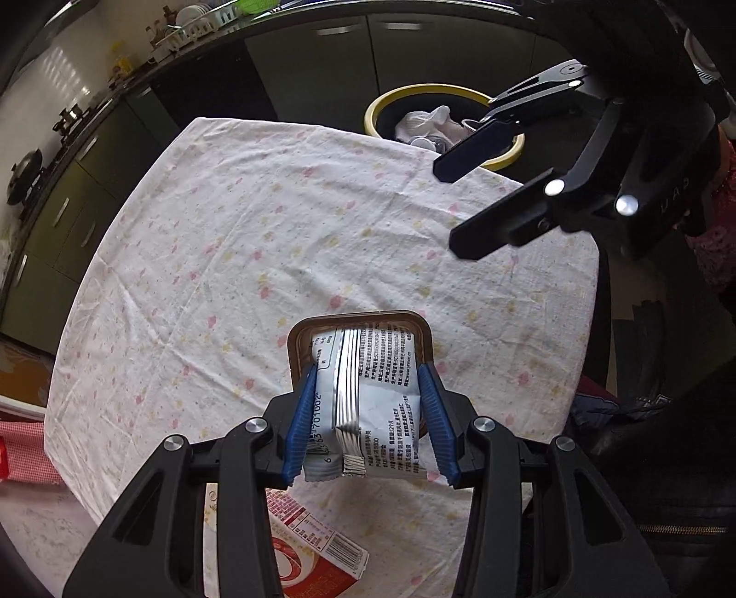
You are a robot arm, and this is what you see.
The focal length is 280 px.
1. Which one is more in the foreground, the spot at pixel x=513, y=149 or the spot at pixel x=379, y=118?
spot at pixel x=513, y=149
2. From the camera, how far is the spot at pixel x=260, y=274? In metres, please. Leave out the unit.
0.222
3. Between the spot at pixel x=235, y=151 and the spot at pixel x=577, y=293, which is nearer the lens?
spot at pixel x=577, y=293
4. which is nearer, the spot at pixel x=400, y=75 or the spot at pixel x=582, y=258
spot at pixel x=582, y=258
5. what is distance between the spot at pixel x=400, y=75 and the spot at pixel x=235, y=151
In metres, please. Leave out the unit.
0.568
